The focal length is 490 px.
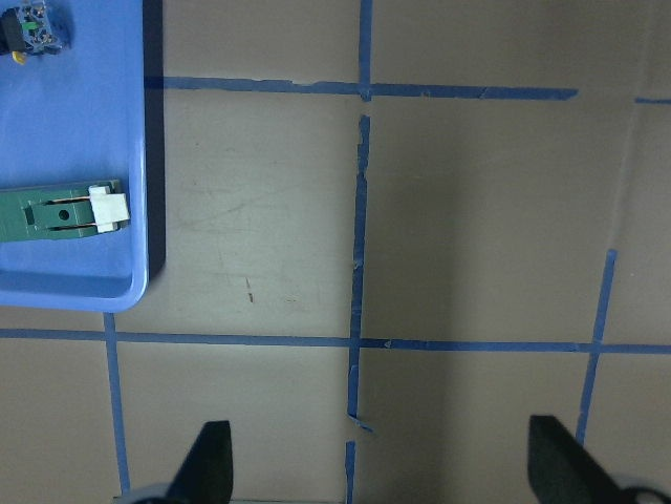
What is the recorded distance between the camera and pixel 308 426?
1.657ft

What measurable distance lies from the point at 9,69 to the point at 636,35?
0.536m

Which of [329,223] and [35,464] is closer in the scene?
[329,223]

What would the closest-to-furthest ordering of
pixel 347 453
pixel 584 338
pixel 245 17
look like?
1. pixel 245 17
2. pixel 584 338
3. pixel 347 453

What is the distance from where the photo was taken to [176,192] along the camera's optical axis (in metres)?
0.443

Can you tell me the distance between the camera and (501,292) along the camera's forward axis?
46.9 cm

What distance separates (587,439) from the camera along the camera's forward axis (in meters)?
0.512

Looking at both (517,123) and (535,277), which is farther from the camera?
(535,277)

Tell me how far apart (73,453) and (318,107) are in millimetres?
436

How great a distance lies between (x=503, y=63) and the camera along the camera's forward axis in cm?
41.7

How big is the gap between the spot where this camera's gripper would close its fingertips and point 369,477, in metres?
0.405

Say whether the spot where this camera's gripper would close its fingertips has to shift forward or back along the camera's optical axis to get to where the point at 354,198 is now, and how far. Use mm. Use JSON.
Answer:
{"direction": "forward", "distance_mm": 285}

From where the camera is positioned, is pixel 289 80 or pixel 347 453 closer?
pixel 289 80

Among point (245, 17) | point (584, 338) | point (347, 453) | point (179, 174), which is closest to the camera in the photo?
point (245, 17)

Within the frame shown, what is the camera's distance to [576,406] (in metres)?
0.502

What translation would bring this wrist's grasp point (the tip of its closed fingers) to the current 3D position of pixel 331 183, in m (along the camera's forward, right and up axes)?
(0.282, -0.018, 0.122)

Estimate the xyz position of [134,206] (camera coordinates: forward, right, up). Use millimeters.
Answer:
(415, -174, 41)

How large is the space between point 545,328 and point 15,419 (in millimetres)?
548

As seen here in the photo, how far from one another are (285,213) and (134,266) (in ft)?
0.462

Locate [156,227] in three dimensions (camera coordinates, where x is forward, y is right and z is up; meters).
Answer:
(0.450, -0.168, 0.025)

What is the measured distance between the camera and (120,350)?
482 mm

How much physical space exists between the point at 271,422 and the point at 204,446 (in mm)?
397

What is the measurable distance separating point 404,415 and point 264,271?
0.208 metres

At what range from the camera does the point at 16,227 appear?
1.367ft

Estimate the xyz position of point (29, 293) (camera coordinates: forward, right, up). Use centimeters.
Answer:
(43.9, -27.9, -3.6)

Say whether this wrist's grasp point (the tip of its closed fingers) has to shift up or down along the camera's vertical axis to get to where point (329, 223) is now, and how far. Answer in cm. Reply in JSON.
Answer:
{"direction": "up", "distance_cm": 8.6}

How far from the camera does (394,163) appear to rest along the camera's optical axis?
43.8 centimetres
